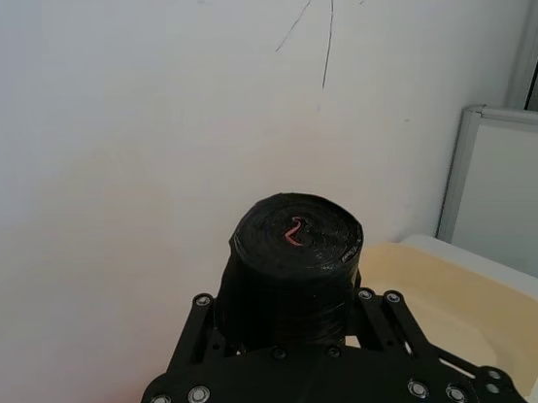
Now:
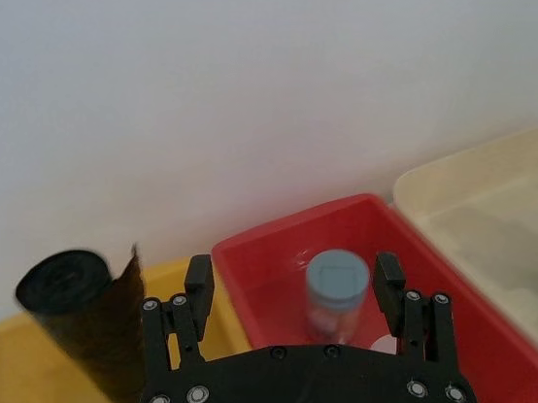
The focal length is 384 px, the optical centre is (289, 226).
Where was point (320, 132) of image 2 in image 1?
[141, 298]
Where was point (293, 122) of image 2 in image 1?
[102, 298]
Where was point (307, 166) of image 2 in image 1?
[132, 336]
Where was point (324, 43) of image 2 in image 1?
[124, 213]
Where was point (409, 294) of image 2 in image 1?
on the gripper
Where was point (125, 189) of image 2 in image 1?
out of view
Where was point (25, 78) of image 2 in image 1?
out of view
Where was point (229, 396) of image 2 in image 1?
on the gripper
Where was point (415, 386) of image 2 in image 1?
on the gripper
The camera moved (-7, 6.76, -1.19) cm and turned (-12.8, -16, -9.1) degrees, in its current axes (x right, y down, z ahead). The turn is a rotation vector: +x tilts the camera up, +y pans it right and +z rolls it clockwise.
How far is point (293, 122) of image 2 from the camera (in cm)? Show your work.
Match in image 1: (102, 298)
Lens distortion: small
Corrected for the turn = (102, 298) rotated by (12.8, 16, 9.1) degrees = (221, 189)
Shift in x = 221 - 293 = -72 px
Pixels from centre = 221 - 289 = -68 px
Depth = (focal length × move right - pixels from centre × move ahead) / shift = (384 × (-7) - (-68) × (-1.19)) / (-72) = (-2688 - 80.92) / (-72) = -2768.92 / (-72) = 38.5 cm
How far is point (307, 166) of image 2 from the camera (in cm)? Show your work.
Match in image 1: (132, 336)
Lens distortion: small
Corrected for the turn = (132, 336) rotated by (12.8, 16, 9.1) degrees = (243, 227)
Shift in x = 243 - 307 = -64 px
Pixels from centre = 243 - 289 = -46 px
Depth = (focal length × move right - pixels from centre × move ahead) / shift = (384 × (-7) - (-46) × (-1.19)) / (-64) = (-2688 - 54.74) / (-64) = -2742.74 / (-64) = 42.9 cm
